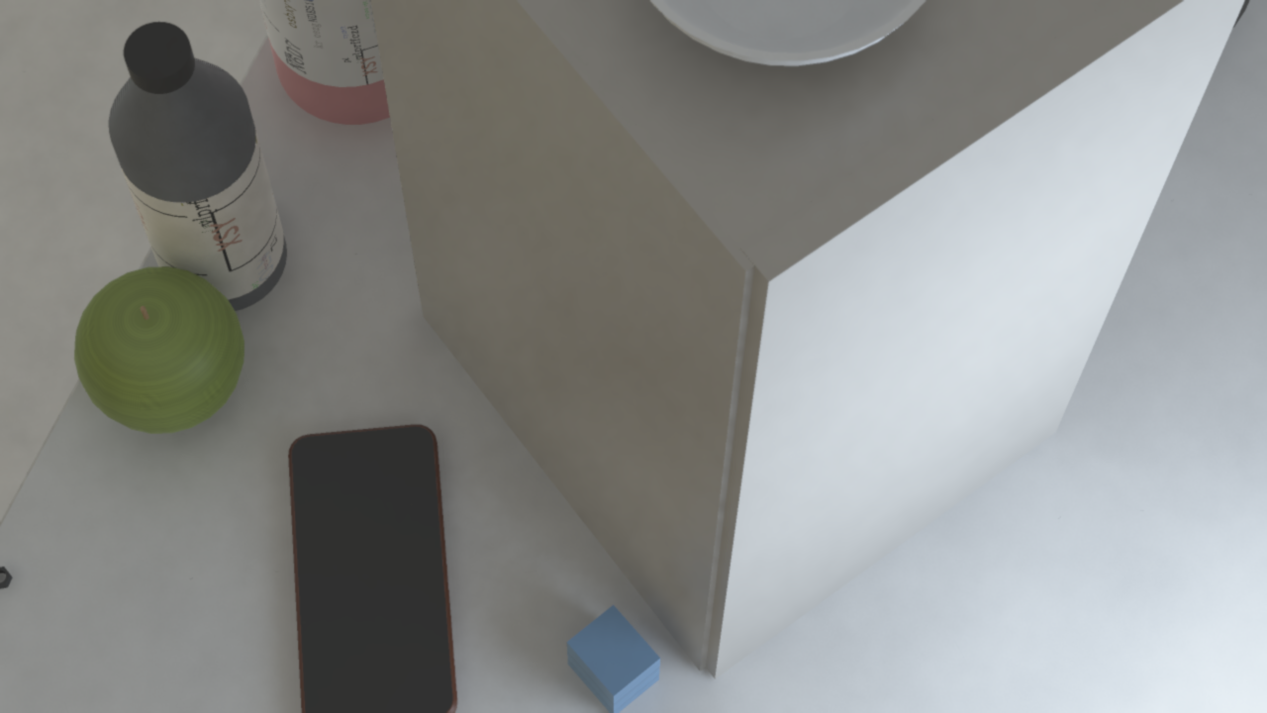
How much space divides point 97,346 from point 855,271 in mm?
484

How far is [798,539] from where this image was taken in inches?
42.24

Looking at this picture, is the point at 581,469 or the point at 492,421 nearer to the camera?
the point at 581,469

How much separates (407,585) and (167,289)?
0.609ft

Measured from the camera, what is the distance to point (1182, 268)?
127.9cm

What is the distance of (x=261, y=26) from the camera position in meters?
2.039

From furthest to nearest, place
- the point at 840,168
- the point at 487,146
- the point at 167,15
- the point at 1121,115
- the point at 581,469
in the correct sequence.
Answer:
the point at 167,15
the point at 581,469
the point at 487,146
the point at 1121,115
the point at 840,168

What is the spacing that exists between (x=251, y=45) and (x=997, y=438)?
103.8cm

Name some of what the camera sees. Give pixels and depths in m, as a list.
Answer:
- bottle (196,166): 1.130 m

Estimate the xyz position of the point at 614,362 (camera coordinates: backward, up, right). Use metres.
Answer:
(-0.990, -0.003, -0.008)

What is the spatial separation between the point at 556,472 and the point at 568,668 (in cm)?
9.6

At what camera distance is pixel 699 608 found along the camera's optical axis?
1112mm

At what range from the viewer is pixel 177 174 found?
1.131m

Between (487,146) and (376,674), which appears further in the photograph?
(376,674)

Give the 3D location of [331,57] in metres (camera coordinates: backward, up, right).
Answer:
(-1.247, 0.153, -0.155)

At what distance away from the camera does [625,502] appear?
1.116m

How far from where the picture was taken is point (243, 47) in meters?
2.030

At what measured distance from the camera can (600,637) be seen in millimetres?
1157
